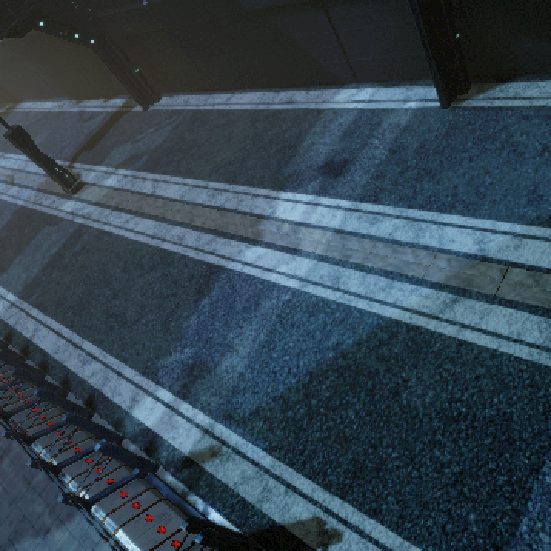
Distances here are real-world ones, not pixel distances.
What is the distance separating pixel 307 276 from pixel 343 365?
2.25 meters

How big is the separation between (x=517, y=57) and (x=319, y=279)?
5837 millimetres

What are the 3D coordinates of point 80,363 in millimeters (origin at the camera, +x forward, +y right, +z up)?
(11513, -4281, -2022)

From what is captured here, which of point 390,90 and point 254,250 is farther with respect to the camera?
point 390,90

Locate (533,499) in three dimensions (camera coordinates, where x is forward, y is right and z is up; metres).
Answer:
(5.25, 3.00, -2.60)

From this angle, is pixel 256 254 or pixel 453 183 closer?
pixel 453 183

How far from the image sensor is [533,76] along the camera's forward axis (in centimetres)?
952

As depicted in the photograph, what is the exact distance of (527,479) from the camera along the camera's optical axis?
5.40m

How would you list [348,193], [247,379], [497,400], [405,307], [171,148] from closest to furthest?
[497,400] → [405,307] → [247,379] → [348,193] → [171,148]

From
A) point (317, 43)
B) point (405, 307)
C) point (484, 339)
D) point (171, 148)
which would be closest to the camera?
point (484, 339)

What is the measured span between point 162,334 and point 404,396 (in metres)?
5.65

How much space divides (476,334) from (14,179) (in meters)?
20.4

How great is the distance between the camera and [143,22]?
1571 centimetres

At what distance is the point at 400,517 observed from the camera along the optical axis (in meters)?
5.91

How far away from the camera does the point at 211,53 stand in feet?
50.2

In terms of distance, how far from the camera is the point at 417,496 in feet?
19.5

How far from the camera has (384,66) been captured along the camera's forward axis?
11.7 m

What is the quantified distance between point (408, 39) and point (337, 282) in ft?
18.8

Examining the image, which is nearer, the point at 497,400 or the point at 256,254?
the point at 497,400

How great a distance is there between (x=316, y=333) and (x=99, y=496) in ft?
13.9

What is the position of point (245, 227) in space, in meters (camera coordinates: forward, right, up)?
(11.41, -0.61, 1.07)

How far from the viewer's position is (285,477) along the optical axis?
280 inches

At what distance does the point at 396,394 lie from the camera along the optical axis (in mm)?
6966
